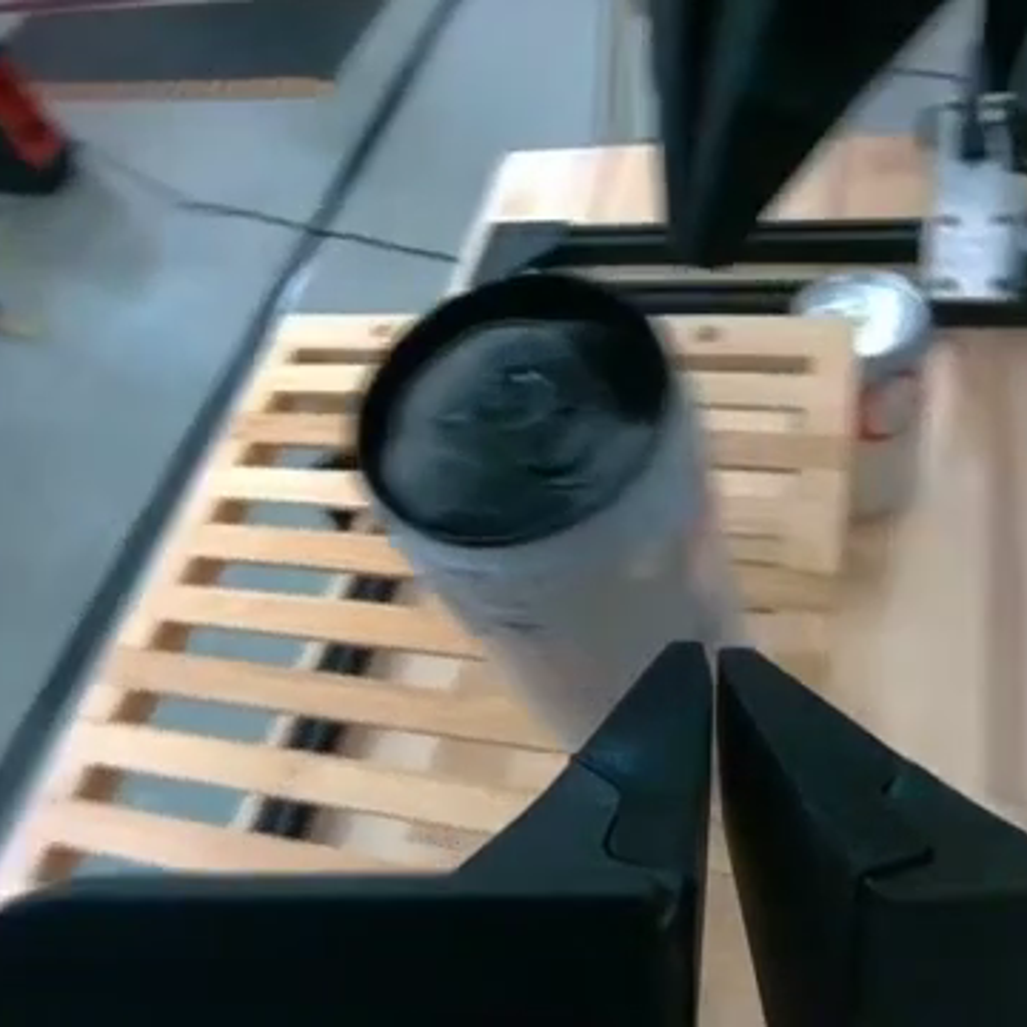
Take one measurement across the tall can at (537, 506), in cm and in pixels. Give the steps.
Real span ~ 5.0 cm
Edge pixels: (422, 581), (690, 409)
Span in the image = sqrt((690 - 422)**2 + (581 - 409)**2) = 318 px
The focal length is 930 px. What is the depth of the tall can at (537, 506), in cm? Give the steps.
Distance = focal length * real span / span in the image = 930 * 5.0 / 318 = 14.6 cm
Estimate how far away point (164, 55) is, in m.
2.82
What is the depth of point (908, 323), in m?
0.40
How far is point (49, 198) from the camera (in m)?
2.51
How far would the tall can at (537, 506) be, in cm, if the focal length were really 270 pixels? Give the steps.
Distance = focal length * real span / span in the image = 270 * 5.0 / 318 = 4.2 cm
